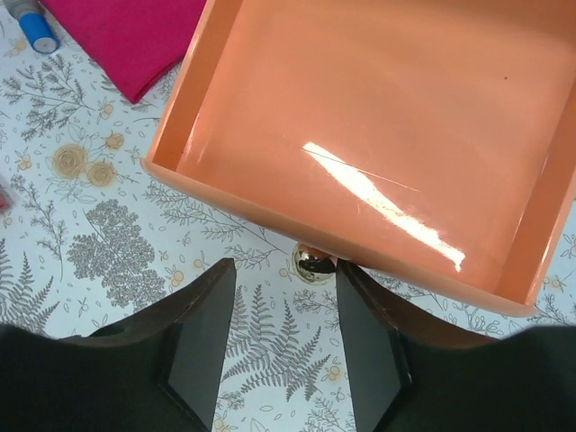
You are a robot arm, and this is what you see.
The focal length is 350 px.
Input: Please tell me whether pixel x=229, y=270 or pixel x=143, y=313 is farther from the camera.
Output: pixel x=229, y=270
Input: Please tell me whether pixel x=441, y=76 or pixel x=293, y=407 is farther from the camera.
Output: pixel x=293, y=407
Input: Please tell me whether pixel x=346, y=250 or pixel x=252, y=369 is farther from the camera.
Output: pixel x=252, y=369
